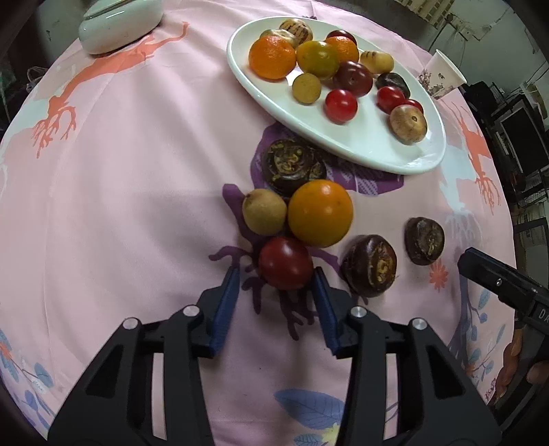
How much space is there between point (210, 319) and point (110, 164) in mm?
139

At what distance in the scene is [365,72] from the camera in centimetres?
15.4

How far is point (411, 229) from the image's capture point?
15.5cm

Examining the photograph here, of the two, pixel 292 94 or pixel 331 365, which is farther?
pixel 292 94

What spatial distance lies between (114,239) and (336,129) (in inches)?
7.61

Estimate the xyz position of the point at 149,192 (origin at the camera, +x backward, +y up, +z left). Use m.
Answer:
(-0.126, 0.017, 0.086)

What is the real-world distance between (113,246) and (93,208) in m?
0.04

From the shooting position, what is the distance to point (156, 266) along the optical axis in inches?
4.57

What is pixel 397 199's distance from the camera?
0.17 m

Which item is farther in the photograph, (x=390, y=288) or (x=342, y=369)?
(x=390, y=288)

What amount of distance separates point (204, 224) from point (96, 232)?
0.276 feet

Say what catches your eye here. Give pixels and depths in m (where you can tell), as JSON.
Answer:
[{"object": "paper cup", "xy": [440, 73]}, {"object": "red tomato", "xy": [285, 262], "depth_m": 0.113}, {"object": "small tan fruit", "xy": [264, 212], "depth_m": 0.118}, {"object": "pale green lidded bowl", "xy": [118, 25]}, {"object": "white oval plate", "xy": [363, 151]}]

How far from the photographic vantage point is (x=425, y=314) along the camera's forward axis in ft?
0.48

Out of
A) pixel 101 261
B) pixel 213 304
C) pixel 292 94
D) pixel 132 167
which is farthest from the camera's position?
pixel 292 94

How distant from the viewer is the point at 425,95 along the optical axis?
0.20 meters

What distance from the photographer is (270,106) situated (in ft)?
0.41

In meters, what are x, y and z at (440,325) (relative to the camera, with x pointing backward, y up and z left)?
(-0.145, -0.110, -0.171)

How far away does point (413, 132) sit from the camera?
0.524 ft
